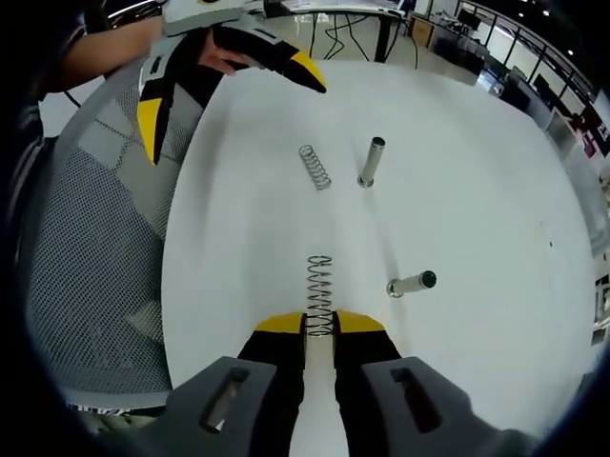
Operator: Which of the two, the spot at pixel <262, 222> or the gripped spring at <321, 287>, is further from the camera?
Robot: the spot at pixel <262, 222>
Operator: What depth does the camera see the spot at pixel <187, 254> at?
Robot: approx. 17.1cm
Operator: So how far away from us is the spot at pixel <233, 217> in this picture?
Robot: approx. 18.6cm
Operator: How far is the spot at pixel <233, 217> located from the gripped spring at <321, 287>?
Robot: approx. 10.5cm
Operator: Depth-wise, the spot at pixel <399, 86> or the spot at pixel <378, 251>: which comes first?
Robot: the spot at pixel <378, 251>
Operator: camera to the spot at pixel <261, 87> distance pls
Robot: approx. 29.2cm
